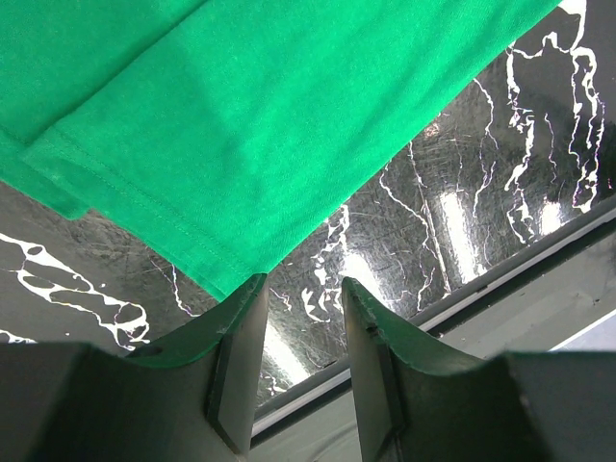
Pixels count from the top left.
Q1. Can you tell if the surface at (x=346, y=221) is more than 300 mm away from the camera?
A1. nope

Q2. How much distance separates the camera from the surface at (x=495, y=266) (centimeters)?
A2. about 31.4 cm

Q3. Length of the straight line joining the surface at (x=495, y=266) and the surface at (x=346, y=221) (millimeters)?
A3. about 153 mm

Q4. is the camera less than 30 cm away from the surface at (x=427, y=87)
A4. yep

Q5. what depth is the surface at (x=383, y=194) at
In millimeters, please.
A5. about 244 mm

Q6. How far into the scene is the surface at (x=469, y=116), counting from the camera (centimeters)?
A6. about 23.6 cm

